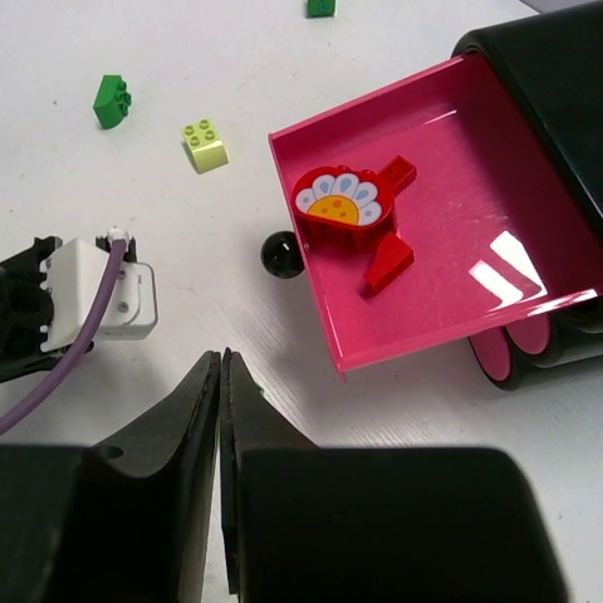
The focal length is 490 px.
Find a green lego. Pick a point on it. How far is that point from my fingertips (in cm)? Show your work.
Where the fingertips would meet: pixel (221, 363), depth ≈ 14.9 cm
Green lego: pixel (112, 101), depth ≈ 50.9 cm
Ahead = object depth - fingertip depth = 50.9 - 14.9 = 36.0 cm
Right of the fingertips ≈ -12.9 cm
Down from the fingertips ≈ -23.3 cm
Distance = √(ahead² + right² + down²) = √(36.0² + (-12.9)² + (-23.3)²) = 44.8 cm
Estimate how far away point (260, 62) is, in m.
0.549
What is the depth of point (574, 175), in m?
0.234
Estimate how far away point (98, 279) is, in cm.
25.9
